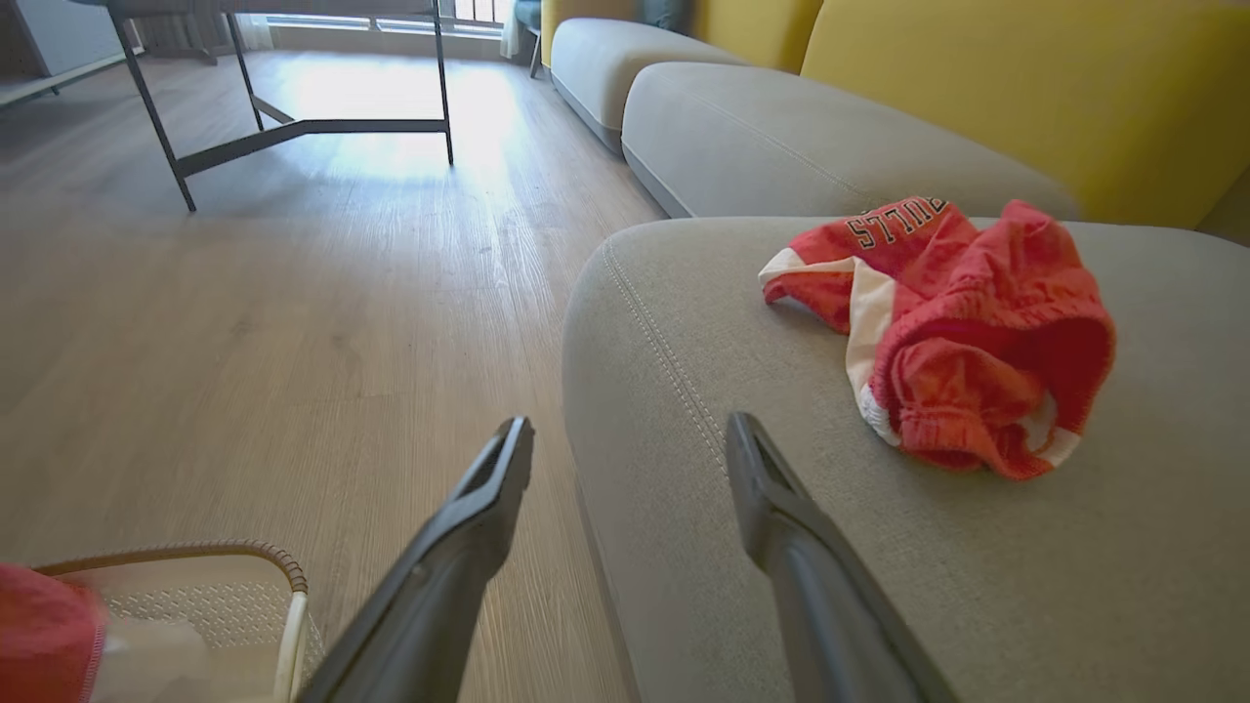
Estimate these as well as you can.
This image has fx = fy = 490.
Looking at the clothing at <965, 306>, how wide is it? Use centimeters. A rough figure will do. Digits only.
13
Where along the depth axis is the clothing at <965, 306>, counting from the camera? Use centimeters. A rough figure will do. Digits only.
21
